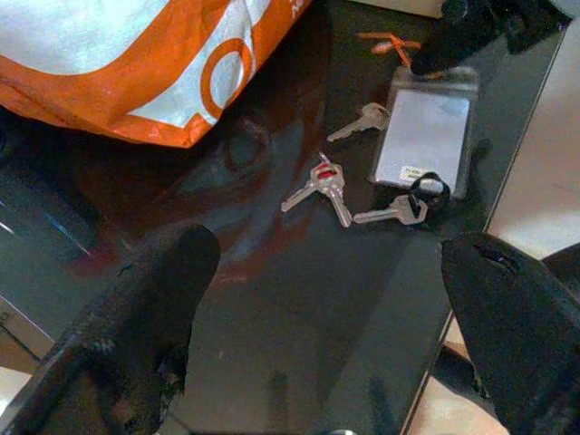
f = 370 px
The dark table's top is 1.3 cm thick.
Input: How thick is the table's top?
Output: 1.3 cm
Input: What's the distance to the spot at (18, 15) from the camera position, in mm? Format: JSON
Output: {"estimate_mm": 179}
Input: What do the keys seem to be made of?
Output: Metal
Input: does the keys at (319, 186) sit closer to the lens than the spot at (252, 80) does
Format: JSON
Output: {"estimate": true}
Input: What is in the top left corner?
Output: An orange and white bag
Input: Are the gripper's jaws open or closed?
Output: The gripper's jaws are open.
